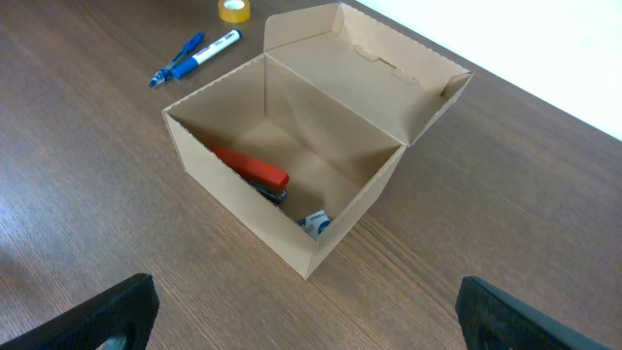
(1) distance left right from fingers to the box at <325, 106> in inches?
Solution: Compared with the fingertips, the box sits off to the side by 0.6 in to the right.
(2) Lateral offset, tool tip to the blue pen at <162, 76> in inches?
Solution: The lateral shift required before the jaws line up with the blue pen at <162, 76> is 8.3 in to the left.
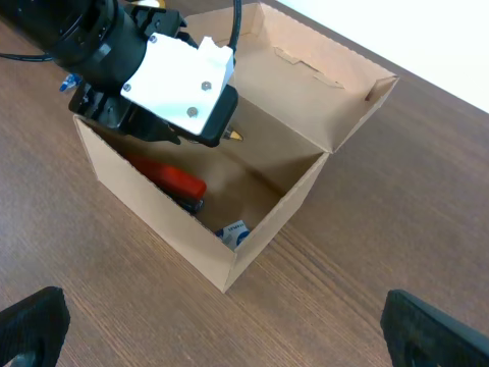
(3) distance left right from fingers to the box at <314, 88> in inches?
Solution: Compared with the fingertips, the box sits off to the side by 3.8 in to the right.
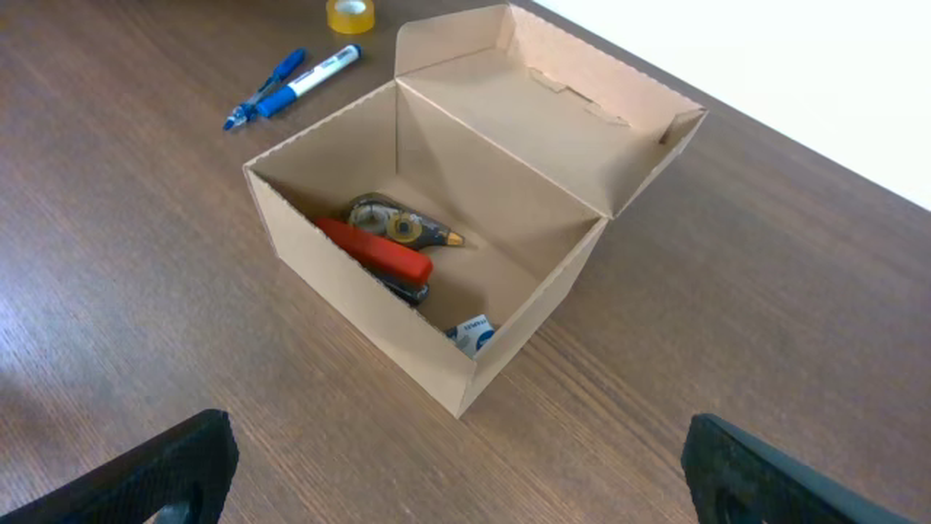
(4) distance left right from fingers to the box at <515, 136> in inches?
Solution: Compared with the fingertips, the box sits off to the side by 1.5 in to the right.
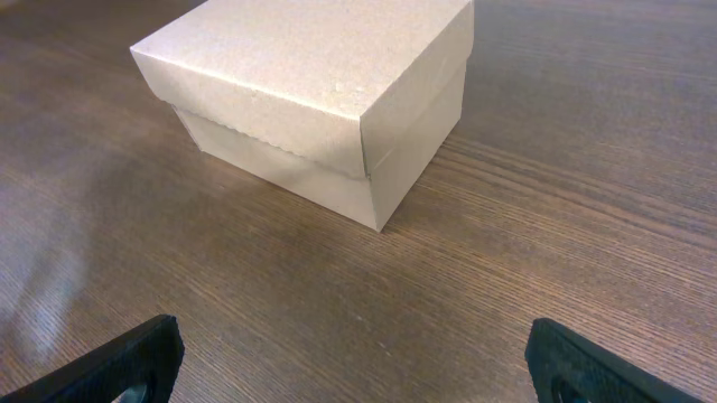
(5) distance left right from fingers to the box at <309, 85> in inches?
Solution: Compared with the fingertips, the box sits off to the side by 1.0 in to the left.
